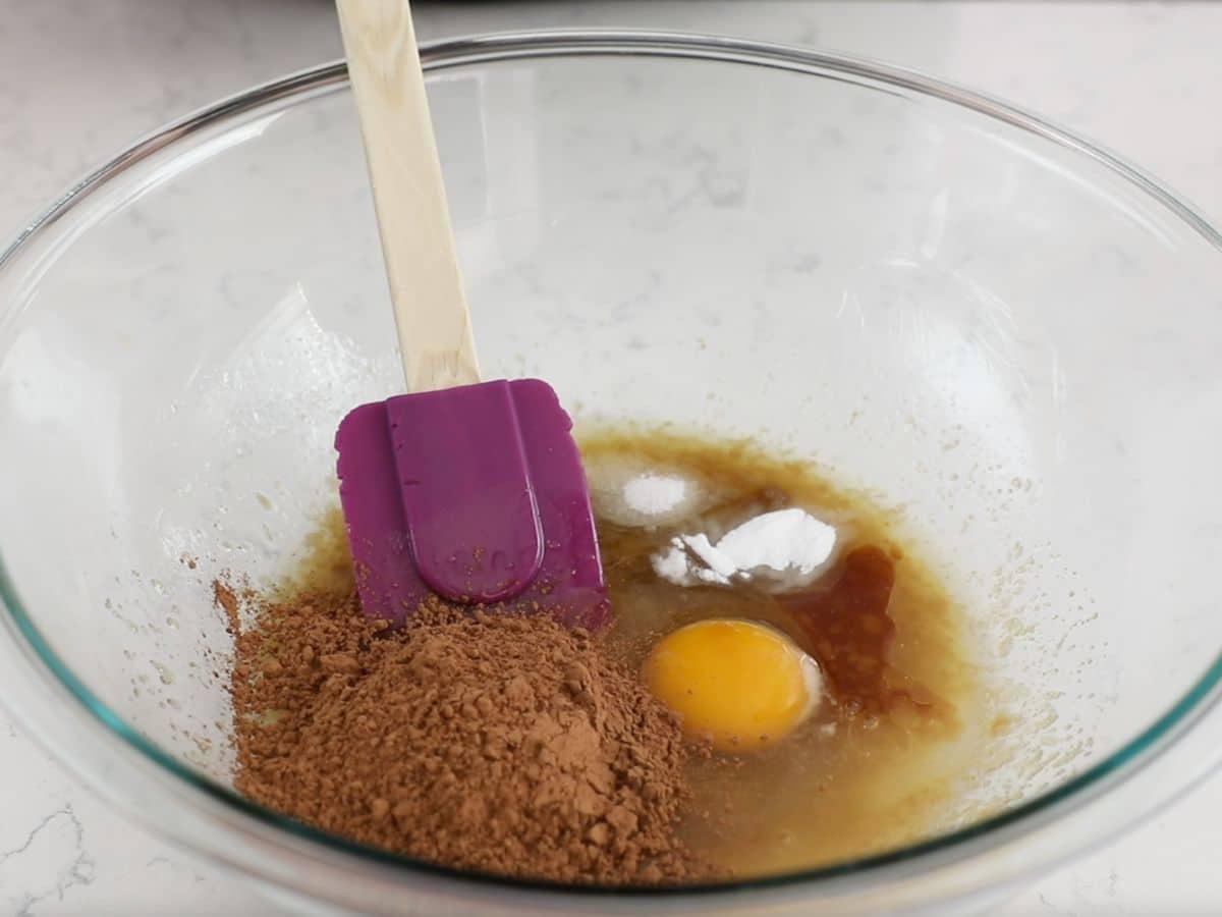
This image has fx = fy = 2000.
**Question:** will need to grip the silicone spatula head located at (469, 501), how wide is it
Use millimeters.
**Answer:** ~61 mm

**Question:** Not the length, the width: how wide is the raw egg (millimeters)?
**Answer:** ~39 mm

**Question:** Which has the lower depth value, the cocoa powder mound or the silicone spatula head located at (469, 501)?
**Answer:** the cocoa powder mound

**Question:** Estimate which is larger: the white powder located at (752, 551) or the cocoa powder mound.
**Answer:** the cocoa powder mound

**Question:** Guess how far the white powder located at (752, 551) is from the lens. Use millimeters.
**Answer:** ~480 mm

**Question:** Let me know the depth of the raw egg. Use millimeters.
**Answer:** ~440 mm

